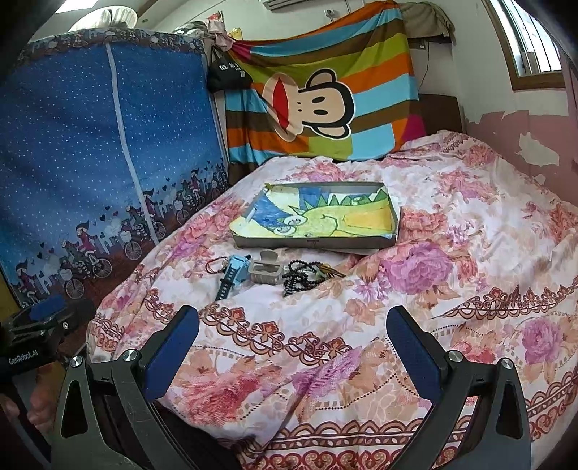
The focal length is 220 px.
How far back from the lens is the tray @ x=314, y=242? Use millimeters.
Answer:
434 mm
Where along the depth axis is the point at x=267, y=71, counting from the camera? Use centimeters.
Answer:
138.9 cm
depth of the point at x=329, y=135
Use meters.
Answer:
1.382 m
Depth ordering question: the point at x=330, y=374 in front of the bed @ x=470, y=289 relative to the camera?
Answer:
yes
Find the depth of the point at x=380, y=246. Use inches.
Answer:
15.8 in
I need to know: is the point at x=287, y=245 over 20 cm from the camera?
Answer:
yes
